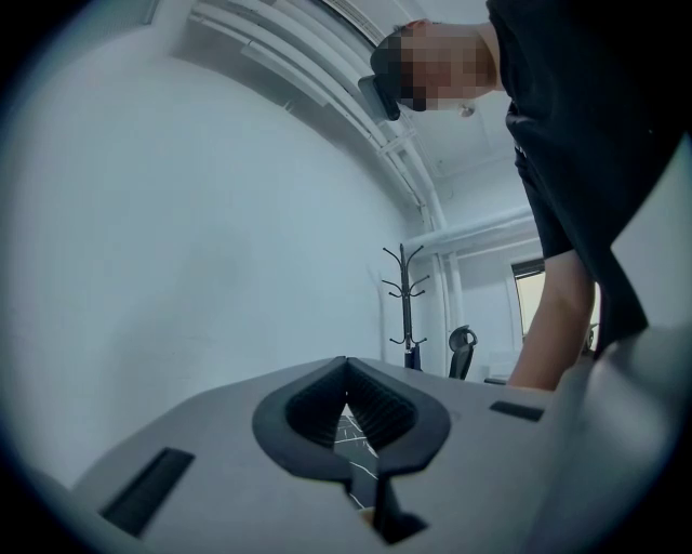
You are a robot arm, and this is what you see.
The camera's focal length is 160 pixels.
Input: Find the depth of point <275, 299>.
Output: Looks like 27.3 inches.
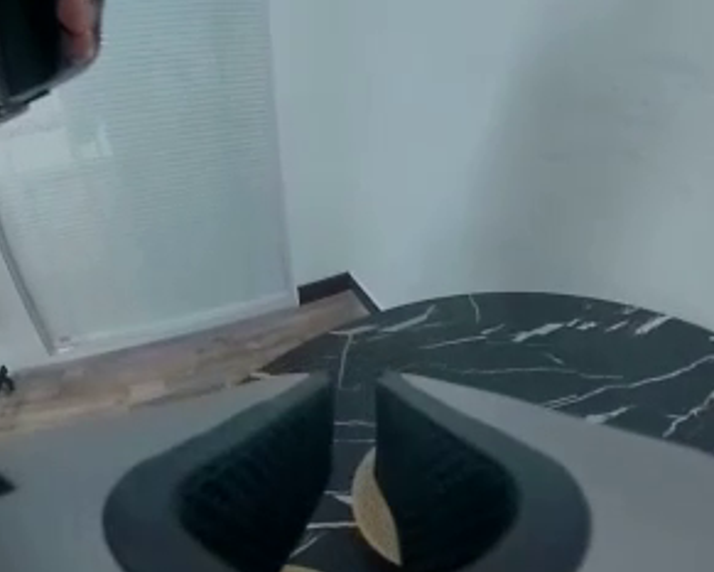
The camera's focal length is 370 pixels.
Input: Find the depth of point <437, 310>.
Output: Looks like 21.1 inches.
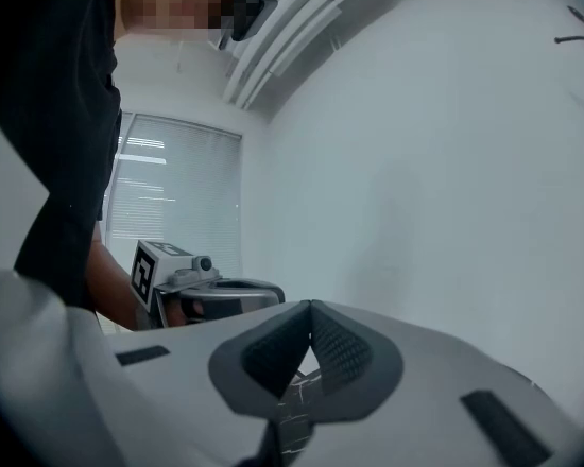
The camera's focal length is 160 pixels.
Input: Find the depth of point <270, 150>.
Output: Looks like 61.6 inches.
